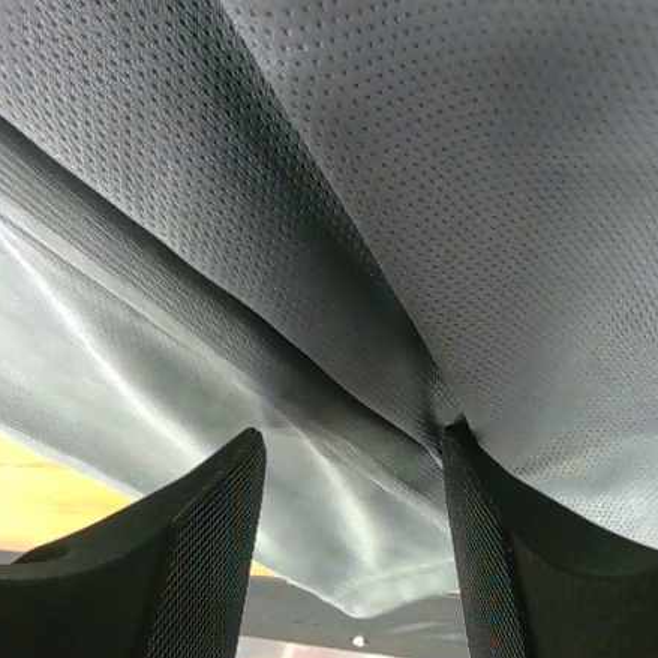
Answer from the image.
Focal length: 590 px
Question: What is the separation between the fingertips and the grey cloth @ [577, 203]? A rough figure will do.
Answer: Estimated at 3 inches.

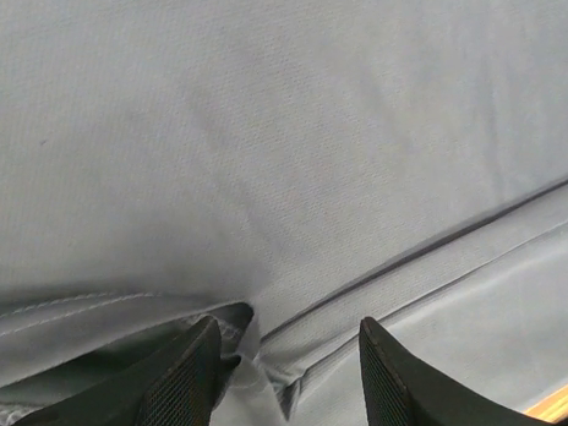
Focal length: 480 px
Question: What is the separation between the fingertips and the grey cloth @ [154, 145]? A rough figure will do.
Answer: Estimated at 3 inches.

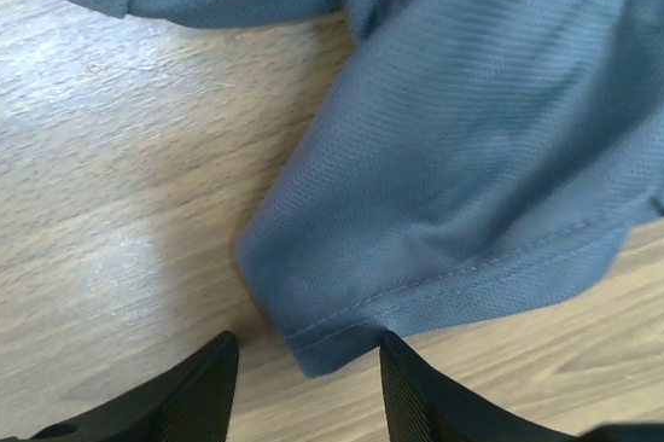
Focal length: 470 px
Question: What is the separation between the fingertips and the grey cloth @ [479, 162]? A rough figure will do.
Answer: Estimated at 3 inches.

